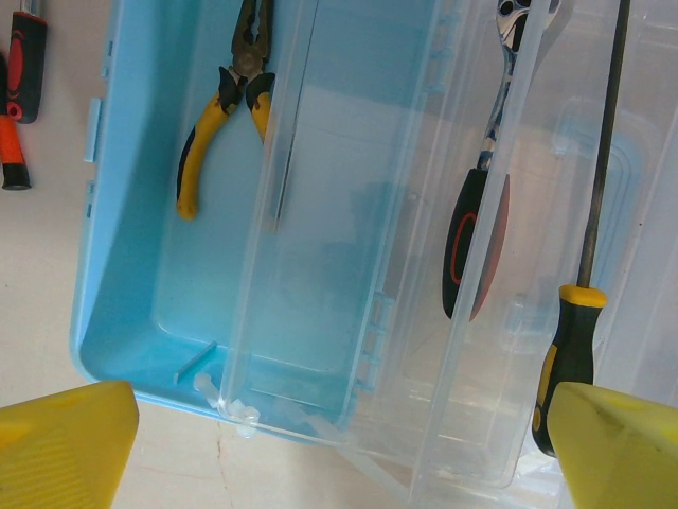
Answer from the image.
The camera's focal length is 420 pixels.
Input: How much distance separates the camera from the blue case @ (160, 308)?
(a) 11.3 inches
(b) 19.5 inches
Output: a
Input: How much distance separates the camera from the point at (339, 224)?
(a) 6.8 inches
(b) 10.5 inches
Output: b
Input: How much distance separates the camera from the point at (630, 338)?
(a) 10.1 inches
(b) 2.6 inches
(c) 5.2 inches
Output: a
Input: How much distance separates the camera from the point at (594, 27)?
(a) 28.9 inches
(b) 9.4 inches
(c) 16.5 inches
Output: b
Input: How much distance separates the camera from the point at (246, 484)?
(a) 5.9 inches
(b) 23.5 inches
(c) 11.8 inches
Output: c
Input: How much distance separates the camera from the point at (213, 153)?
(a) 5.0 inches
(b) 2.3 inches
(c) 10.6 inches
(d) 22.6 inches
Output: c
